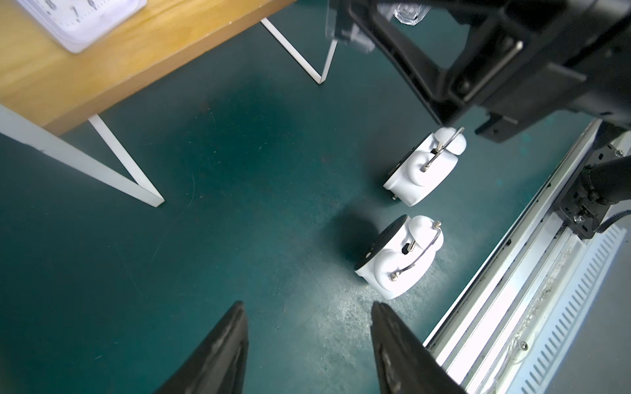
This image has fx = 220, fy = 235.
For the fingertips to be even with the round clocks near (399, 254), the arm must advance 10 centimetres.
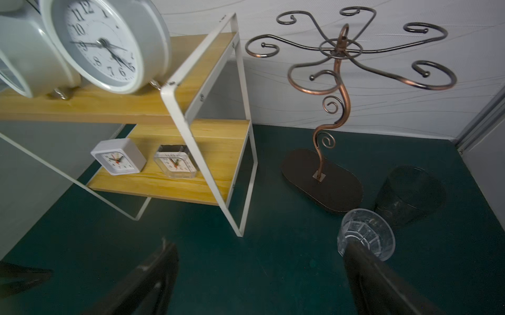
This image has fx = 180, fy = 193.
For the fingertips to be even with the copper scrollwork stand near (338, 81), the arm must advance 22 centimetres.
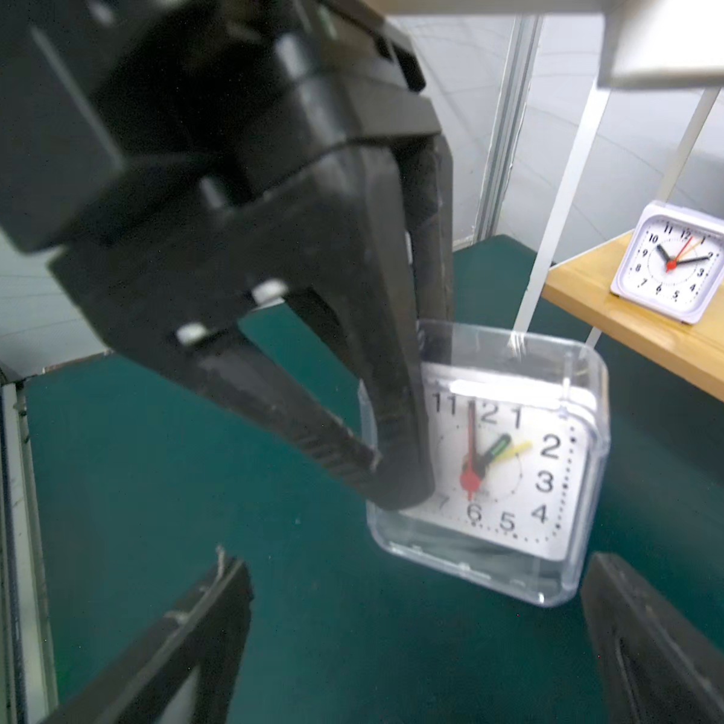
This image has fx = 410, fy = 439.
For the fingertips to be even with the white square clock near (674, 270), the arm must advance 20 centimetres.
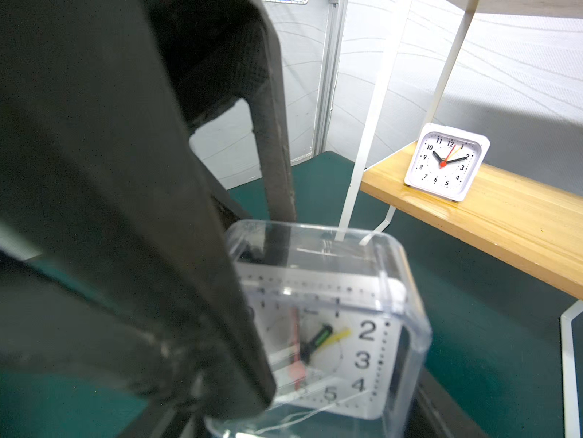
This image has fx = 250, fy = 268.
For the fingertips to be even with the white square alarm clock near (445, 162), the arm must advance 18 centimetres.
